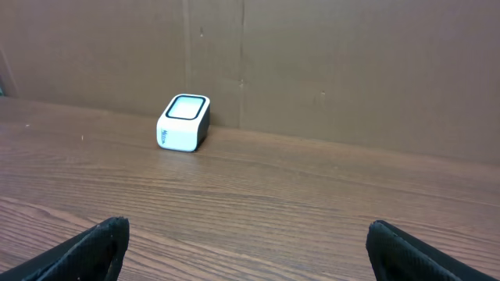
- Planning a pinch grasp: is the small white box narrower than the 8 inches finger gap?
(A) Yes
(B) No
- (A)
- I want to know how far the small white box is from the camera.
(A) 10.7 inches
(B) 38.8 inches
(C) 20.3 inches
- (C)
